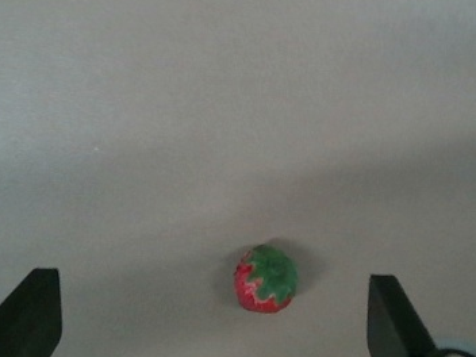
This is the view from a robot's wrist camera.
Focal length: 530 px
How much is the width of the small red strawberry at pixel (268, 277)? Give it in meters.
0.031 meters
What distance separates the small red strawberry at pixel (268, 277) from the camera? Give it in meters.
0.249 meters
